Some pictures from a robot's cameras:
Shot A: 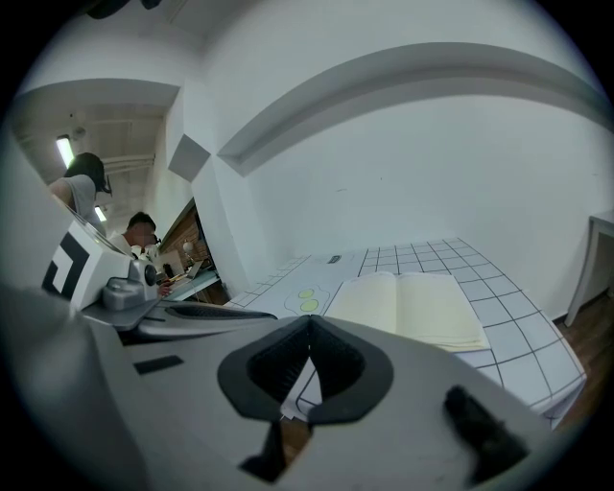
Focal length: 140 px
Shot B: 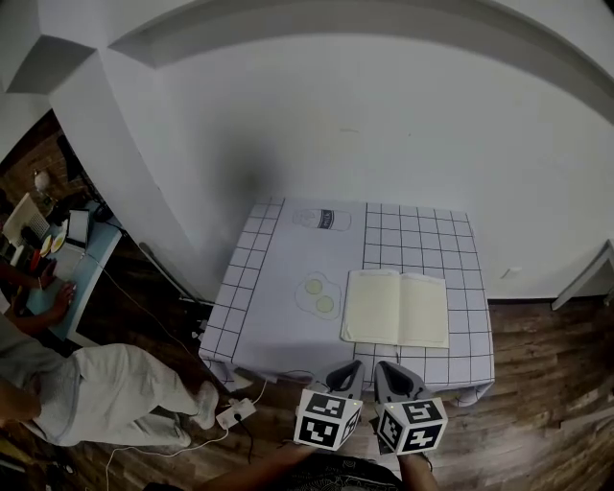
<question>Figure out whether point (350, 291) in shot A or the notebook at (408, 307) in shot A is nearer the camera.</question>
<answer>The notebook at (408, 307) in shot A.</answer>
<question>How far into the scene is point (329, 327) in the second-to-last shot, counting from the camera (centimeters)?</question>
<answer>Approx. 8.7 cm.</answer>
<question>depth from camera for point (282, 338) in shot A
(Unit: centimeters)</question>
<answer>Approx. 7.1 cm.</answer>
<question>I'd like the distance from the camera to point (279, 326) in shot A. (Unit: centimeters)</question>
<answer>Approx. 8.7 cm.</answer>
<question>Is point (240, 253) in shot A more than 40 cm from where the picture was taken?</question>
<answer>Yes.</answer>
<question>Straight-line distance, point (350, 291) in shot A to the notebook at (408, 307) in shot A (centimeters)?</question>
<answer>Approx. 15.3 cm.</answer>
